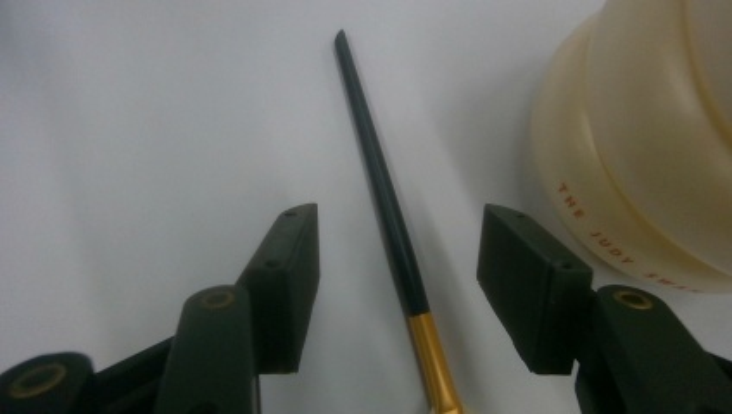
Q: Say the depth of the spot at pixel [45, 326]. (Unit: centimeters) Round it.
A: 13 cm.
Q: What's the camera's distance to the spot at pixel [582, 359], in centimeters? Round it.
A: 7 cm.
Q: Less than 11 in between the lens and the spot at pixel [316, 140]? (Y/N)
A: Y.
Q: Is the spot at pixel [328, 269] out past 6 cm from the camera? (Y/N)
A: Y.
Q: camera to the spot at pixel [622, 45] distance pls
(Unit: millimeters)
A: 86 mm.
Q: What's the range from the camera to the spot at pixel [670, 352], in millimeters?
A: 54 mm.
